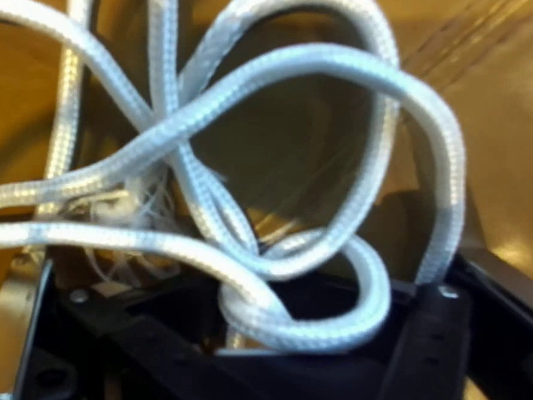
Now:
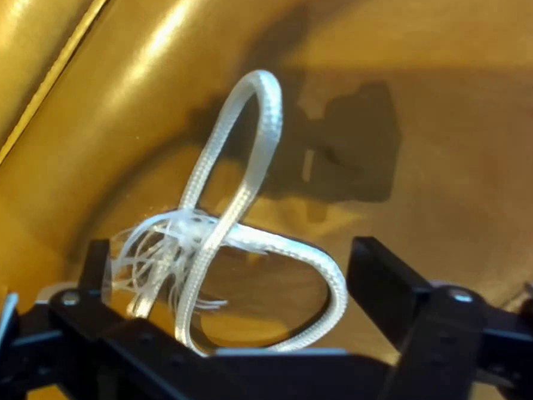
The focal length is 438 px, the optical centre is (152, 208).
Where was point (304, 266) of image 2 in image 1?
[23, 33]
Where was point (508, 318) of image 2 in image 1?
on the gripper
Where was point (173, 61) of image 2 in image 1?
out of view
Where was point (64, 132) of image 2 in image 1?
out of view
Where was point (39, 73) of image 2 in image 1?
out of view
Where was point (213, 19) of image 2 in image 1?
out of view
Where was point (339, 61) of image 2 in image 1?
out of view
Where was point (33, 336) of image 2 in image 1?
on the gripper
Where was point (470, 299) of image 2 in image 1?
on the gripper
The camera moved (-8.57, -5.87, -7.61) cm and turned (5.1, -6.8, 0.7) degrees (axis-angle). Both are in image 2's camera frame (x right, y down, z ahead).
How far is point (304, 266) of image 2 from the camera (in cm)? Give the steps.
Same point in image 1: (23, 33)
Lens distortion: small
Corrected for the turn = (23, 33) rotated by (-5.1, 6.8, -0.7) degrees = (79, 82)
Shift in x = 79 - 304 = -225 px
Pixels from centre = 79 - 152 = -73 px
Depth = (focal length * move right - pixels from centre * move ahead) / shift = (438 * (-8.57) - (-73) * (-7.61)) / (-225) = (-3753.66 - 555.53) / (-225) = -4309.19 / (-225) = 19.2 cm
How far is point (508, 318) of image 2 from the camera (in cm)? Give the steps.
Same point in image 1: it moves with the camera, so can't triangulate
Depth by eye ≈ 10.7 cm
